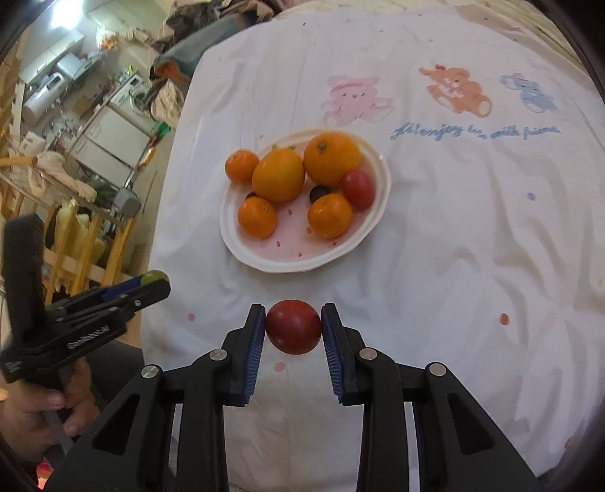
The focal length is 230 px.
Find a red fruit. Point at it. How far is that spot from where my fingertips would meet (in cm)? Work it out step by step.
Where the fingertips would meet: pixel (295, 316), depth ≈ 12.9 cm
Red fruit: pixel (293, 327), depth ≈ 11.0 cm
Ahead = object depth - fingertip depth = 11.0 - 12.9 = -1.9 cm
Right of the fingertips ≈ -0.1 cm
Down from the fingertips ≈ 0.0 cm
Straight-line distance = √(ahead² + right² + down²) = √((-1.9)² + (-0.1)² + 0.0²) = 1.9 cm
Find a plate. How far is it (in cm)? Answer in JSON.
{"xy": [303, 261], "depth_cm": 21.0}
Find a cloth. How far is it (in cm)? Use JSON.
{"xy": [454, 235], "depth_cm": 17.1}
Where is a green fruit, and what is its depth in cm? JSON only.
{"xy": [153, 276], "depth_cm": 19.1}
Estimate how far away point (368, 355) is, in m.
0.07
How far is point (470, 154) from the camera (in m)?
0.18
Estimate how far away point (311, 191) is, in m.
0.25
